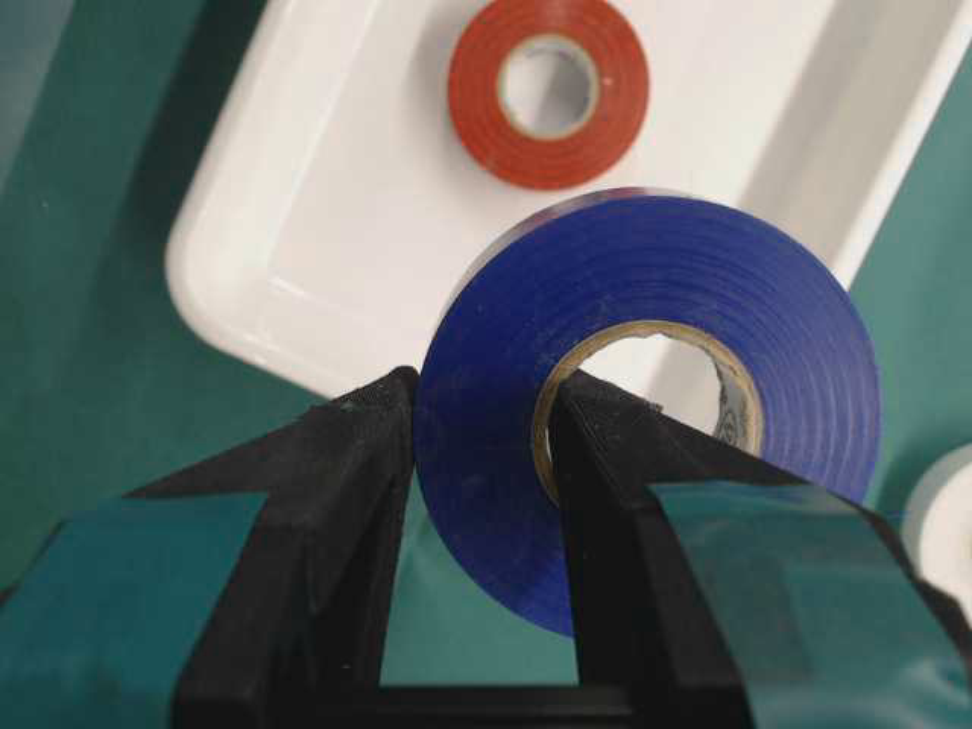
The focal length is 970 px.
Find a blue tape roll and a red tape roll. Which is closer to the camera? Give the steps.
Blue tape roll: at (599, 261), depth ≈ 14.5 cm
Red tape roll: at (538, 163), depth ≈ 35.4 cm
Comparison: 14.5 < 35.4
Closer to the camera: blue tape roll
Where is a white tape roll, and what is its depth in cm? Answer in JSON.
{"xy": [936, 532], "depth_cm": 36.8}
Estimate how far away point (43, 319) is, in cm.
38.2
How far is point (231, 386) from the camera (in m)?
0.383
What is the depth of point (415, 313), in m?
0.380
